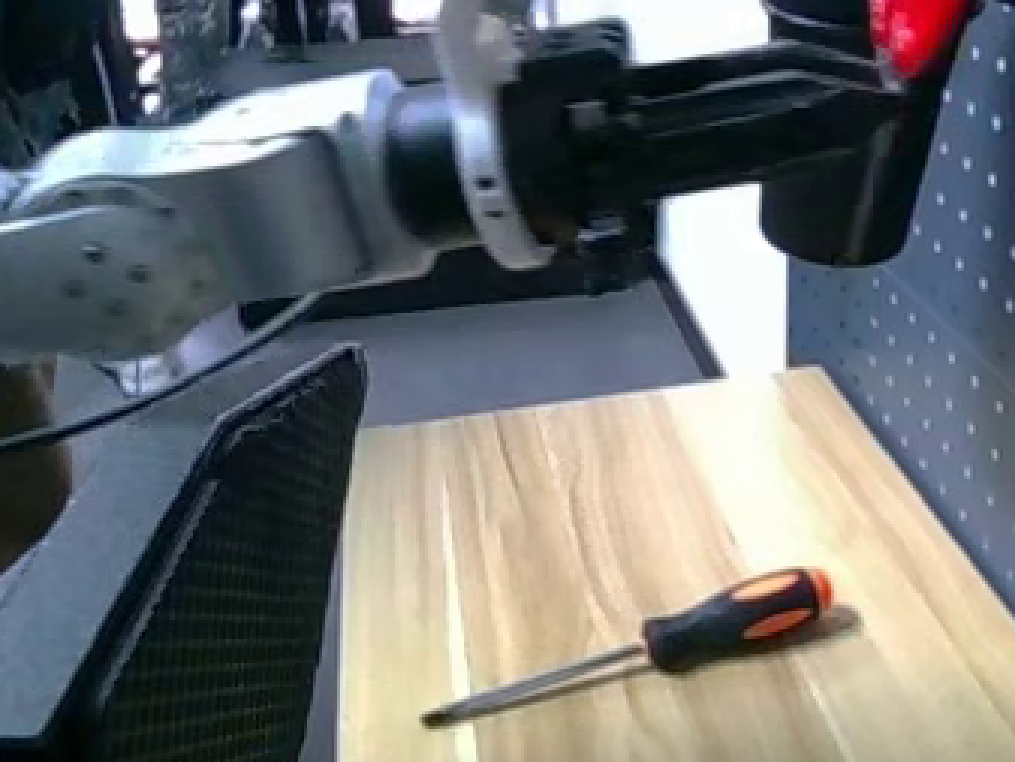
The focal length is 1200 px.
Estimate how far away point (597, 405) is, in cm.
72.0
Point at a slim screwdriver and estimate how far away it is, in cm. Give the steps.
Position in the image: (763, 609)
Opposite edges: (427, 724), (830, 589)
Apparent size = √((830 − 427)² + (724 − 589)²) = 425 px
Physical size ≈ 17.6 cm
Depth = focal length × physical size ÷ apparent size = 1200 × 17.6 ÷ 425 = 49.7 cm
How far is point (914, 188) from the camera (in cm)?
45.0
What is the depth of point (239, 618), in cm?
7.3
